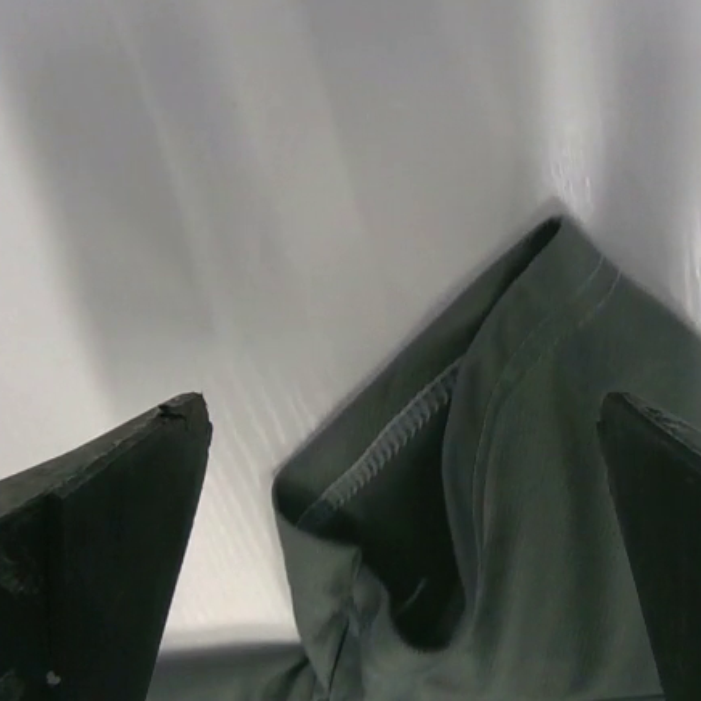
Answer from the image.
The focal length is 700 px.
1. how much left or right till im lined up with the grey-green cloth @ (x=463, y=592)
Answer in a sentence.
The lateral offset of the grey-green cloth @ (x=463, y=592) from the gripper fingertips is 17 millimeters to the right.
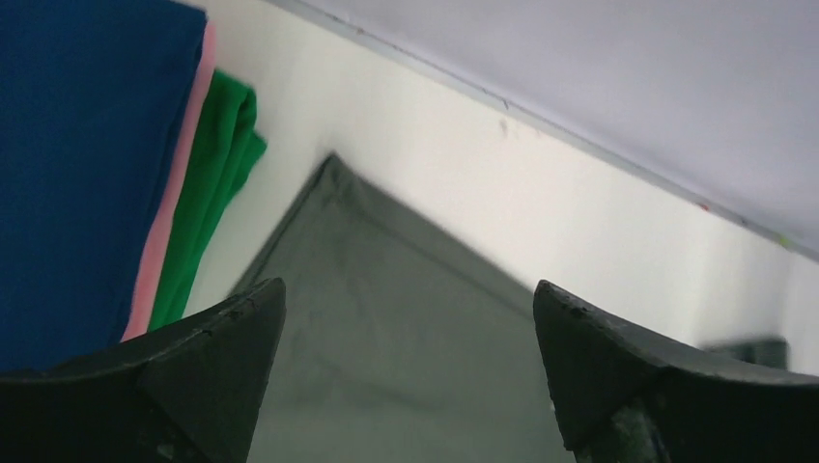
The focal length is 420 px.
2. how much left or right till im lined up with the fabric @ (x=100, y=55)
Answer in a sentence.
The lateral offset of the fabric @ (x=100, y=55) from the gripper fingertips is 131 millimeters to the left.
